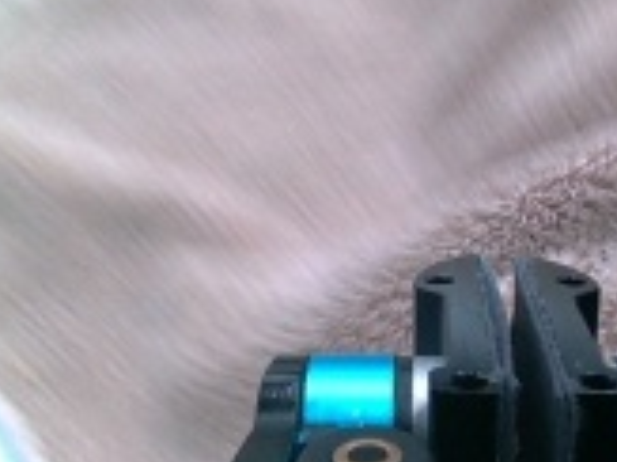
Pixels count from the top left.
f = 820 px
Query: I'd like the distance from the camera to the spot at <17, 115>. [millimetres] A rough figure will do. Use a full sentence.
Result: Along the camera's viewing axis, the spot at <17, 115> is 305mm out.
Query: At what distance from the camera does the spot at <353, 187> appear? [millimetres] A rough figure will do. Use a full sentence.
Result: As far as I can tell, the spot at <353, 187> is 255mm from the camera.
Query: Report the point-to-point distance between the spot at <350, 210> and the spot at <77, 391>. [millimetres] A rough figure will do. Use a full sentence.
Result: The estimated distance from the spot at <77, 391> to the spot at <350, 210> is 91mm.
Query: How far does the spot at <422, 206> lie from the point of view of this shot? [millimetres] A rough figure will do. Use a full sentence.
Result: Seen from the camera, the spot at <422, 206> lies at a depth of 244mm.
